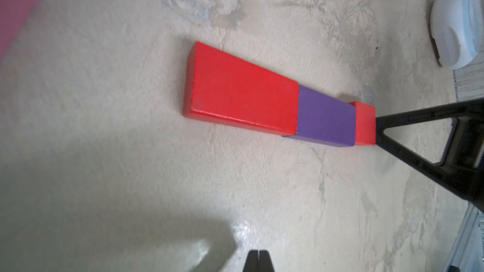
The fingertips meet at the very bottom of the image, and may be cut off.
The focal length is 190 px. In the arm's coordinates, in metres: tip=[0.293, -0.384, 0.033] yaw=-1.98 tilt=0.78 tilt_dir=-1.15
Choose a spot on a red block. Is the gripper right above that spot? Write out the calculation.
Red block: at (236, 94)
Going straight down, the gripper lands at: (248, 251)
Error right in the picture ≈ -0.015 m
Error up in the picture ≈ 0.075 m
Picture right, in the arm's axes = (cos(yaw), sin(yaw)) = (cos(-1.98), sin(-1.98)) = (-0.398, -0.917)
Picture up, in the arm's axes = (-sin(yaw), cos(yaw)) = (0.917, -0.398)
Move = error right · picture right + error up · picture up = -0.015 · (-0.398, -0.917) + 0.075 · (0.917, -0.398) = (0.075, -0.016) m
Target = tip + move = (0.293, -0.384) + (0.075, -0.016) = (0.368, -0.400) m
Distance to move = √(0.075² + (-0.016)²) = 0.077 m
Lined up (within 0.02 m)? 0.077 ≥ 0.02, so no
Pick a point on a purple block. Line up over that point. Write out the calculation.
Purple block: at (326, 123)
Going straight down, the gripper lands at: (248, 251)
Error right in the picture ≈ 0.050 m
Error up in the picture ≈ 0.070 m
Picture right, in the arm's axes = (cos(yaw), sin(yaw)) = (cos(-1.98), sin(-1.98)) = (-0.398, -0.917)
Picture up, in the arm's axes = (-sin(yaw), cos(yaw)) = (0.917, -0.398)
Move = error right · picture right + error up · picture up = 0.050 · (-0.398, -0.917) + 0.070 · (0.917, -0.398) = (0.044, -0.074) m
Target = tip + move = (0.293, -0.384) + (0.044, -0.074) = (0.337, -0.458) m
Distance to move = √(0.044² + (-0.074)²) = 0.086 m
Lined up already (within 0.02 m)? 0.086 ≥ 0.02, so no
